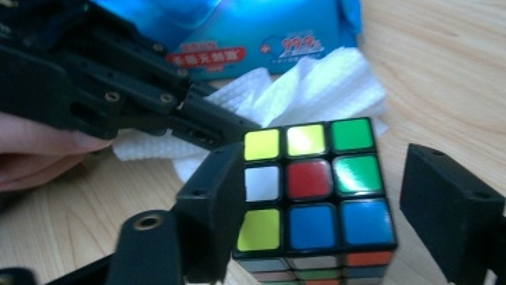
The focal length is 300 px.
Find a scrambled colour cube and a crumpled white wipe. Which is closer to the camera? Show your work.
Scrambled colour cube: pixel (313, 188), depth ≈ 9.3 cm
Crumpled white wipe: pixel (313, 82), depth ≈ 16.0 cm
Depths: 9.3 < 16.0
Closer: scrambled colour cube
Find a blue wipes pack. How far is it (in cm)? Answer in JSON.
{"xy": [264, 27], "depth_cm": 19.3}
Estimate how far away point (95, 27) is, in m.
0.15
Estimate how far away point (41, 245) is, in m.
0.18
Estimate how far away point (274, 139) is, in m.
0.11
